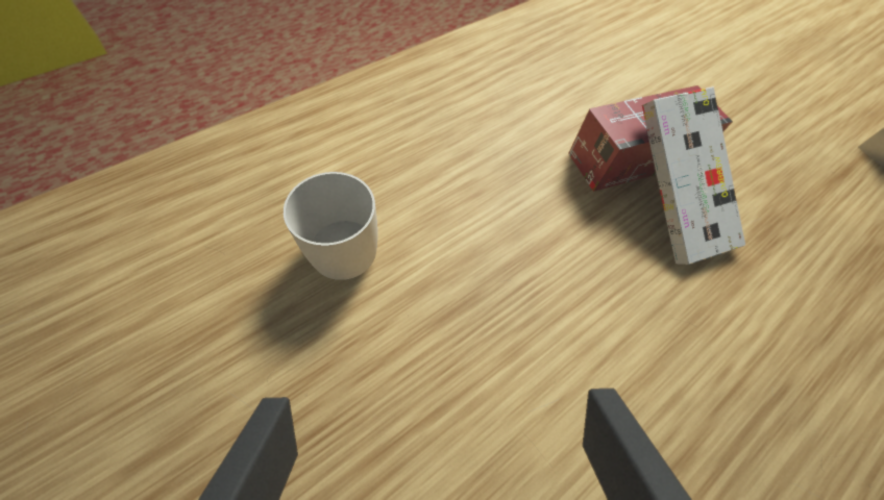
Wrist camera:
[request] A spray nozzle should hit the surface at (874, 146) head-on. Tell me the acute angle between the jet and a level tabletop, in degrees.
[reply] 0°
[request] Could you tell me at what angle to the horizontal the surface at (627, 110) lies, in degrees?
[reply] 0°
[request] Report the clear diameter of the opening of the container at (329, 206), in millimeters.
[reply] 45 mm
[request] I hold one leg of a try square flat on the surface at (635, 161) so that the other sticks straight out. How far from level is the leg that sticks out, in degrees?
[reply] 0°
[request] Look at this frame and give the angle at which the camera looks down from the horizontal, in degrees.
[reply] 60°
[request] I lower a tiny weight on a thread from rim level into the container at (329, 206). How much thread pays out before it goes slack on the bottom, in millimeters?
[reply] 43 mm
